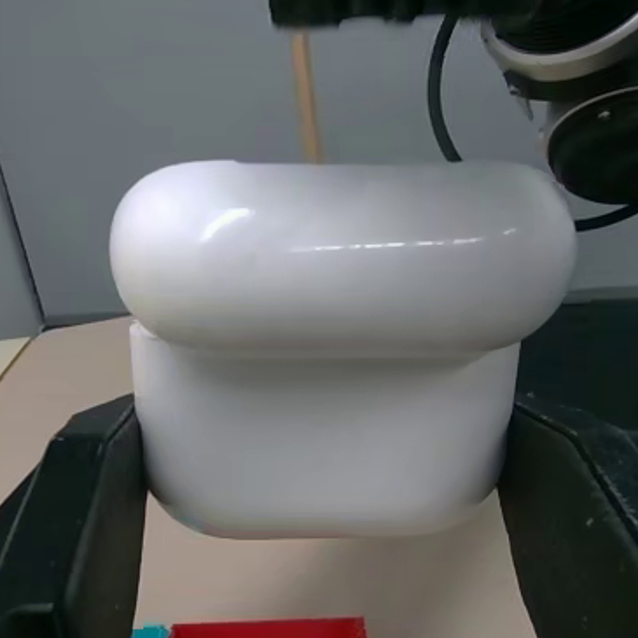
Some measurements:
### Determine the physical width of the white case. Give it in cm.
4.7 centimeters.

### What is the depth value of the white case (cm)?
8.2 centimeters.

